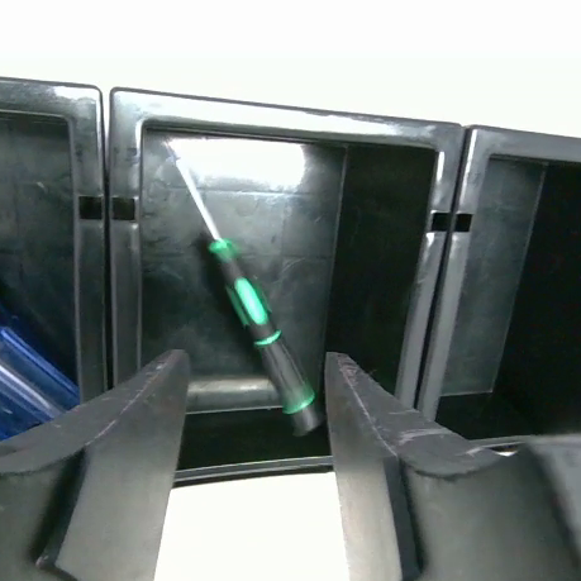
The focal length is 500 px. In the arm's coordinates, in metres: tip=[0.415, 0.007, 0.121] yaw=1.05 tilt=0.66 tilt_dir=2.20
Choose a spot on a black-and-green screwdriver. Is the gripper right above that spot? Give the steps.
Black-and-green screwdriver: pixel (298, 395)
Spot straight below the gripper: (200, 283)
Offset right in the picture ≈ 0.044 m
Offset up in the picture ≈ -0.056 m
Picture right, in the arm's axes = (cos(yaw), sin(yaw)) = (cos(1.05), sin(1.05)) = (0.498, 0.867)
Picture up, in the arm's axes = (-sin(yaw), cos(yaw)) = (-0.867, 0.498)
Move = offset right × picture right + offset up × picture up = 0.044 × (0.498, 0.867) + (-0.056) × (-0.867, 0.498) = (0.070, 0.010) m
New position = tip + move = (0.415, 0.007) + (0.070, 0.010) = (0.485, 0.017) m
Length of the move = √(0.070² + 0.010²) = 0.071 m
Lined up (within 0.02 m)? 0.071 ≥ 0.02, so no
